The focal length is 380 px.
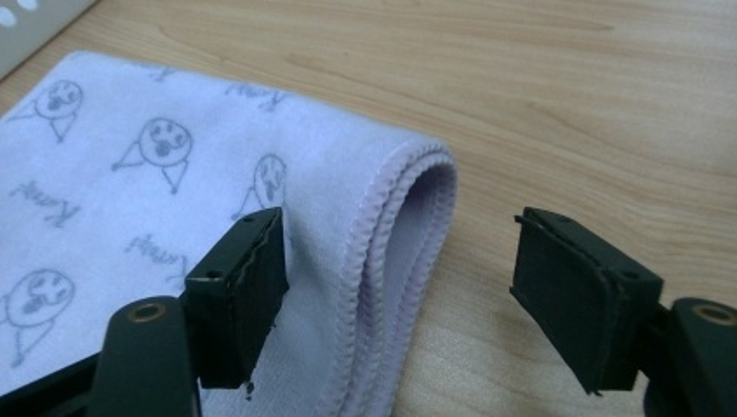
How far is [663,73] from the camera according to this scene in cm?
15.4

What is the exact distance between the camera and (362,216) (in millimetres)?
85

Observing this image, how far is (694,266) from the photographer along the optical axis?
115mm

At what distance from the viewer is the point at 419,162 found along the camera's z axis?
8.9 centimetres

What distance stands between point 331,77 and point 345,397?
0.139 m

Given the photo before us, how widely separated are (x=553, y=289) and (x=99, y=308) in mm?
116

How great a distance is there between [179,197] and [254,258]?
6.5cm

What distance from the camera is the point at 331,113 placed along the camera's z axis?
110 millimetres

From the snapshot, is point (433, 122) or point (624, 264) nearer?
point (624, 264)

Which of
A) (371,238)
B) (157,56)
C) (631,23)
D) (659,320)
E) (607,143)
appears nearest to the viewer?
(659,320)

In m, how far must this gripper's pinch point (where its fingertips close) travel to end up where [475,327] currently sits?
0.038

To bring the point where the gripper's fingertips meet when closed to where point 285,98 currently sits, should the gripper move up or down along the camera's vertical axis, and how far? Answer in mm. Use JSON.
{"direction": "up", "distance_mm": 41}

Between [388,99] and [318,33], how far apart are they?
0.207 ft

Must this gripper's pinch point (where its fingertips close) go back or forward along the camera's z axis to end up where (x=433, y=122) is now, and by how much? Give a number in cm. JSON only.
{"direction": "forward", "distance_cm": 4.4}

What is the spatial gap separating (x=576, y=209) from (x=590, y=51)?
0.083 metres

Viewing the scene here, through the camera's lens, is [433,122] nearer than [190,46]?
Yes

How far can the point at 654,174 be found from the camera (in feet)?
0.434

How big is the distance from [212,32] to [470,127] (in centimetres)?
15.4

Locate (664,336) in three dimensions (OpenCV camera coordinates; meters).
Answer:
(0.049, 0.021, 0.062)

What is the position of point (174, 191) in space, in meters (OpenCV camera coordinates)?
(-0.064, -0.005, 0.124)

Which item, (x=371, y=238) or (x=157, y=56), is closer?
(x=371, y=238)

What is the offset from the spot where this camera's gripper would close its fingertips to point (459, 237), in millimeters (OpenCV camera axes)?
(23, 3, 17)

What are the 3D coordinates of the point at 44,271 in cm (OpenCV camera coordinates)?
(-9.8, 1.9, 11.4)

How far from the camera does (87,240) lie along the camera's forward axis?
0.118 meters

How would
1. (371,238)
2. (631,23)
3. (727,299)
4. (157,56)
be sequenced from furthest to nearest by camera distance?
(157,56)
(631,23)
(727,299)
(371,238)

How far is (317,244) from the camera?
0.094m

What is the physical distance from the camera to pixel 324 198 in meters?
0.092
